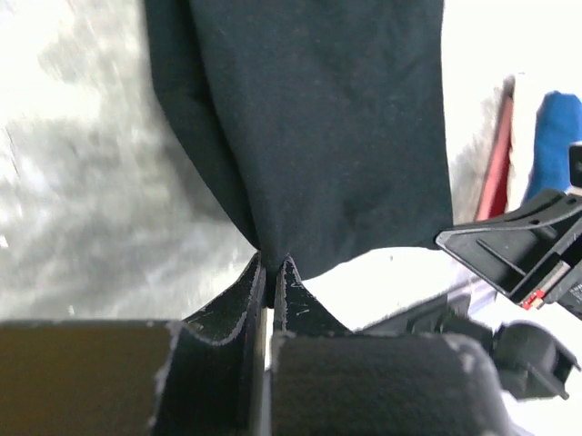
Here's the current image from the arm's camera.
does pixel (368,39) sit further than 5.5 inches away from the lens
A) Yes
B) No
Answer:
A) Yes
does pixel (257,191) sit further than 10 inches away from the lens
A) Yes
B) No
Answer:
B) No
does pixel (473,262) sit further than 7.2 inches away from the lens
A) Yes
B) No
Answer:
A) Yes
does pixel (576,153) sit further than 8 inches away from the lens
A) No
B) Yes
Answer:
B) Yes
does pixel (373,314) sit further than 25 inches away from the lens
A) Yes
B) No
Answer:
B) No
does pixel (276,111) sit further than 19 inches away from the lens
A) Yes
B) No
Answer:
B) No
